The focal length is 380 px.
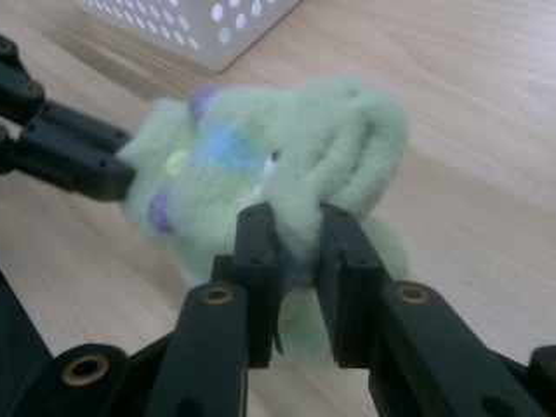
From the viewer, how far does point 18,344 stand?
279 mm

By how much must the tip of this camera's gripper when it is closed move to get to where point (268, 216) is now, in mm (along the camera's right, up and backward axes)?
(-5, 7, 23)

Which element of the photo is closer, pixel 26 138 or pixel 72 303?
pixel 26 138

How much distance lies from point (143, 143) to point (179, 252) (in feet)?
0.153

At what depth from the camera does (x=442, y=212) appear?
17.1 centimetres

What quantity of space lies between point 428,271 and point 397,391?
0.103 metres

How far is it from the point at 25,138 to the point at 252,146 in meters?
0.089

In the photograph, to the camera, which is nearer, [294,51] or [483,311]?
[483,311]

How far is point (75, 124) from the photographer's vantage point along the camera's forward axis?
146mm

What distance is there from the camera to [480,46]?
216 mm

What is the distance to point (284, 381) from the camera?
0.149 m

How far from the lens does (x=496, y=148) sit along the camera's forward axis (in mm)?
182

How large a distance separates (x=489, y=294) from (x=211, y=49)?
19.6 centimetres

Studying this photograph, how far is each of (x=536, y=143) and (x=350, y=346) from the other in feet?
0.519

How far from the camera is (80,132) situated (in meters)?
0.147

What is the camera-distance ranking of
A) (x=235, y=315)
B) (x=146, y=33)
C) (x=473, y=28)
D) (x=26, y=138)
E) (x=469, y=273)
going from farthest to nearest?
1. (x=146, y=33)
2. (x=473, y=28)
3. (x=469, y=273)
4. (x=26, y=138)
5. (x=235, y=315)

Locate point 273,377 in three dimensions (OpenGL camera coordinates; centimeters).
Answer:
(-0.2, -6.8, -15.0)

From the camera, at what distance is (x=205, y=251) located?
0.391ft

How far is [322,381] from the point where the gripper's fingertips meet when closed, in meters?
0.069

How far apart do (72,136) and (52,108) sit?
0.014 m

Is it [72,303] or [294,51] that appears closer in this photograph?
[72,303]

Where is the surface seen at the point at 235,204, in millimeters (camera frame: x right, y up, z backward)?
(-12, 1, -103)

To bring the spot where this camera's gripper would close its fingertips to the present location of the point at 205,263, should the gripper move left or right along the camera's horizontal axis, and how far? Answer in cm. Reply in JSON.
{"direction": "left", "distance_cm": 2.6}

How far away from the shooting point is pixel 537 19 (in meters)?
0.217

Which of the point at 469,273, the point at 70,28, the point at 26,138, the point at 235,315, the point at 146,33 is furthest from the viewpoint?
the point at 70,28

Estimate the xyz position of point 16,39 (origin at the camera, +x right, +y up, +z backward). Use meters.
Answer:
(-0.238, 0.155, -0.327)

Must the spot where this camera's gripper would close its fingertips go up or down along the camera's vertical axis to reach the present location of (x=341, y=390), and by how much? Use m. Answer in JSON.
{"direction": "down", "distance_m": 0.060}
